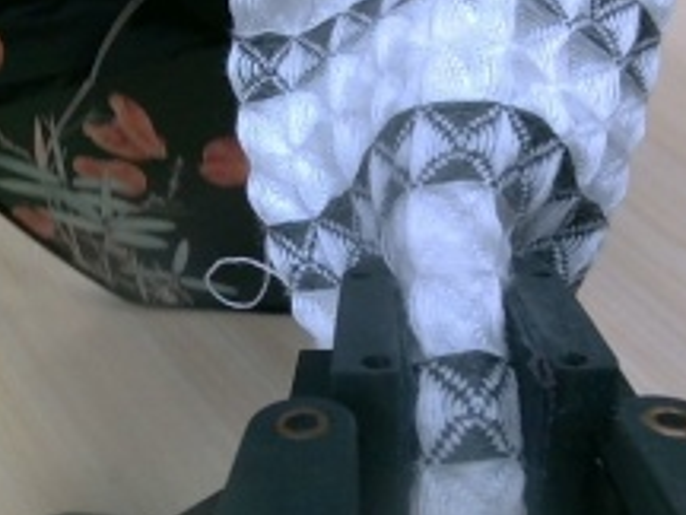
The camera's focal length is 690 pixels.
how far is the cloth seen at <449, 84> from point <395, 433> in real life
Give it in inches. Around 1.8 inches.
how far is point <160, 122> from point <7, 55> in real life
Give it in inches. Around 1.6 inches.
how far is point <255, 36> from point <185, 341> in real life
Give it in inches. Around 6.5 inches.
